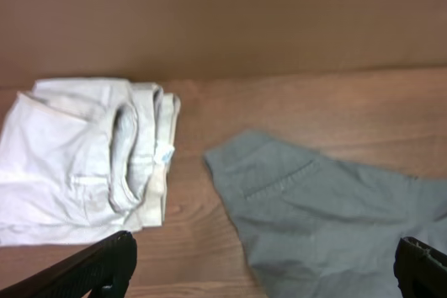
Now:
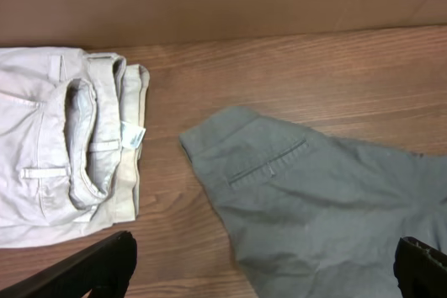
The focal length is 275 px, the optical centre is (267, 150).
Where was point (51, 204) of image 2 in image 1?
[94, 207]
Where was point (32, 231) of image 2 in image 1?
[74, 230]
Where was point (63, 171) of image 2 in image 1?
[105, 180]
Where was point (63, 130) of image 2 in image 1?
[109, 146]
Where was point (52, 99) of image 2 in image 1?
[102, 120]
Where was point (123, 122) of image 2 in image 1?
[157, 141]
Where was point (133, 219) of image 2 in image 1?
[159, 224]
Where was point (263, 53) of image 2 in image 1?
[278, 87]
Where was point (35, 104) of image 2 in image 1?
[89, 124]
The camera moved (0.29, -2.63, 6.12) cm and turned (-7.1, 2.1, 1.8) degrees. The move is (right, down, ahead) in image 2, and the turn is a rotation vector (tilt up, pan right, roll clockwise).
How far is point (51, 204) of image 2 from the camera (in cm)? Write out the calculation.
Match in image 1: (94, 207)
Lens distortion: small
Corrected for the turn = (94, 207) rotated by (7.1, -2.1, -1.8) degrees = (84, 179)
Disparity in x = 84 - 51 = 33 px
Pixels from centre = 84 - 267 = -183 px
Depth = (focal length * move right - pixels from centre * move ahead) / disparity = (275 * 0.29 - (-183) * 6.12) / 33 = (79.75 - (-1119.96)) / 33 = 1199.71 / 33 = 36.4 cm
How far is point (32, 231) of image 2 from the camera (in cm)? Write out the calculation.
Match in image 1: (74, 230)
Lens distortion: small
Corrected for the turn = (74, 230) rotated by (7.1, -2.1, -1.8) degrees = (67, 202)
Disparity in x = 67 - 32 = 35 px
Pixels from centre = 67 - 267 = -200 px
Depth = (focal length * move right - pixels from centre * move ahead) / disparity = (275 * 0.29 - (-200) * 6.12) / 35 = (79.75 - (-1224)) / 35 = 1303.75 / 35 = 37.2 cm
